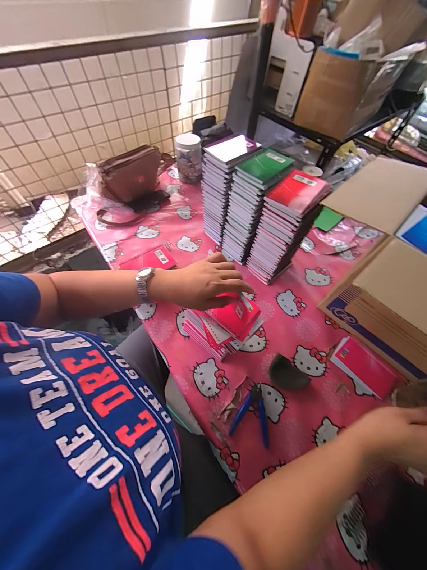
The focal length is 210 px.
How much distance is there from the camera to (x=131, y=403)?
9.91 inches

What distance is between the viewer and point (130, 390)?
10.51 inches

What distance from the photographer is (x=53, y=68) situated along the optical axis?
0.57m

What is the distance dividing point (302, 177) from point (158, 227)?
494mm

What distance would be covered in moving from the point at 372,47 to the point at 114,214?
1031 millimetres

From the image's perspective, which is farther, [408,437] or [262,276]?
[262,276]

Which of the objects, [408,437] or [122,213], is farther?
[122,213]

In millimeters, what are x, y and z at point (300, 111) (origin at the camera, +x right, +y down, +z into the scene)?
(345, -689, 819)

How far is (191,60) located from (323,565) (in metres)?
1.41

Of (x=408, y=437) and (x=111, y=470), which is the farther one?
(x=408, y=437)

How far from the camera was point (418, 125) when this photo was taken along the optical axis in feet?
4.26

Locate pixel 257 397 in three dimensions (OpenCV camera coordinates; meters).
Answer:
(0.102, 0.264, 0.485)

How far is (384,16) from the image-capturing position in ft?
2.04

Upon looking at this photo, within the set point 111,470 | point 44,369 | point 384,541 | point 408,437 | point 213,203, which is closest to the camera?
point 111,470

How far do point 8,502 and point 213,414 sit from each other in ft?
1.27

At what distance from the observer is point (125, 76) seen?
68.1 centimetres

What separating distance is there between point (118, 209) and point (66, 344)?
26.35 inches

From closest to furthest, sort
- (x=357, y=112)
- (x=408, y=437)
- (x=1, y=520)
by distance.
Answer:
(x=1, y=520)
(x=408, y=437)
(x=357, y=112)

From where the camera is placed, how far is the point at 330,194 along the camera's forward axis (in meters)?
0.45

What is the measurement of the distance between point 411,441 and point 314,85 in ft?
3.44

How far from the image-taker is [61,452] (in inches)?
6.78

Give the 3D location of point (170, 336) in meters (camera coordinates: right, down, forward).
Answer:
(-0.116, 0.138, 0.553)

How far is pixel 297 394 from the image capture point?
48.8 centimetres
